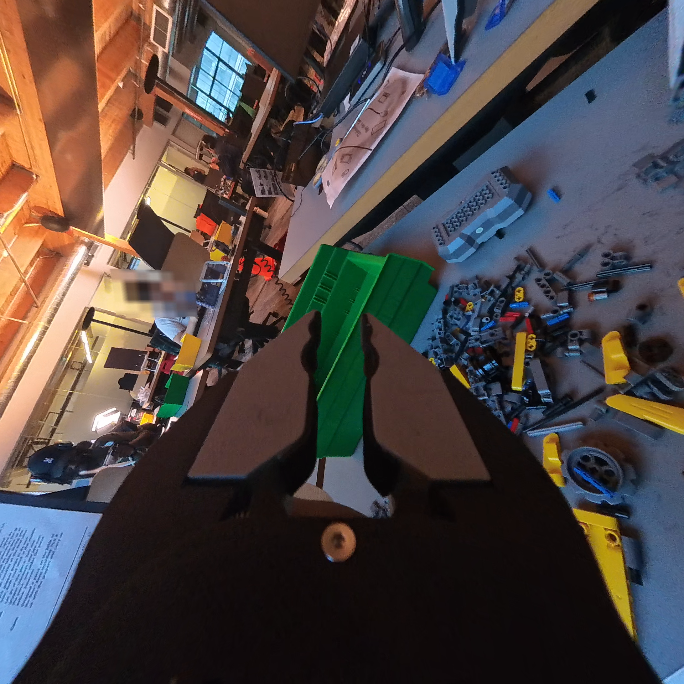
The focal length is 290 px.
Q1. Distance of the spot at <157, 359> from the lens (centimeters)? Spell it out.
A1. four hundred centimetres

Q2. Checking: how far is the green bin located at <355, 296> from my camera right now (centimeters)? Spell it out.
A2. fifty-four centimetres

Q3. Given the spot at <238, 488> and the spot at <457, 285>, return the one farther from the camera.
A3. the spot at <457, 285>

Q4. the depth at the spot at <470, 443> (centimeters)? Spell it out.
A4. seven centimetres

